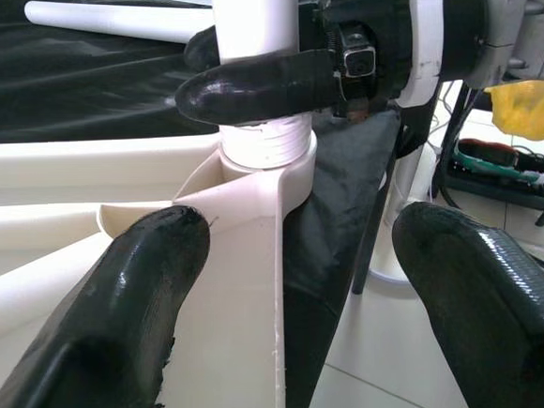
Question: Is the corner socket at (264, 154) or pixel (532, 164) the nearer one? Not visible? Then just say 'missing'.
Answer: corner socket at (264, 154)

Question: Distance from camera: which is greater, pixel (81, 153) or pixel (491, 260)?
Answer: pixel (81, 153)

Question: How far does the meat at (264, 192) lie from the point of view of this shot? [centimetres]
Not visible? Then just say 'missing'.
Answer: missing

